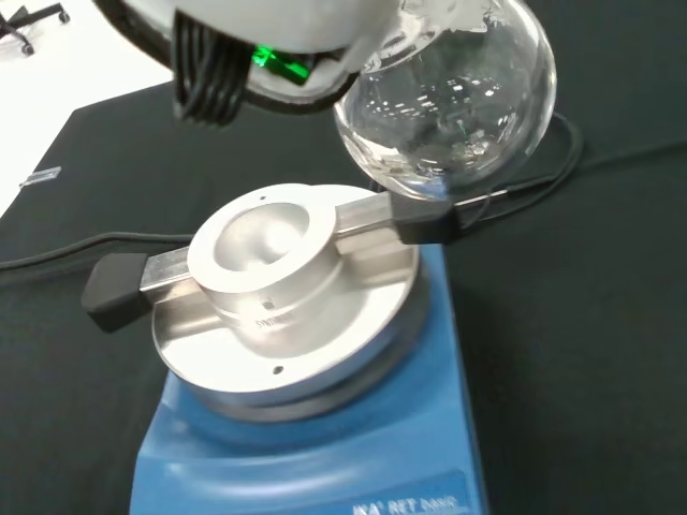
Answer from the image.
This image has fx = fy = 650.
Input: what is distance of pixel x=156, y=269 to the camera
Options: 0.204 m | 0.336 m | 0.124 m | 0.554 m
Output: 0.336 m
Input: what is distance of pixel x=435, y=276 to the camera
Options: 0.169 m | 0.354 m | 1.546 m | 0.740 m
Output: 0.354 m
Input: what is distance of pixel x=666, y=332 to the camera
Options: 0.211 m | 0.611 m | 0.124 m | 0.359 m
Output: 0.359 m
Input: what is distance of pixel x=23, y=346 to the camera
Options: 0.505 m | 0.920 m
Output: 0.505 m
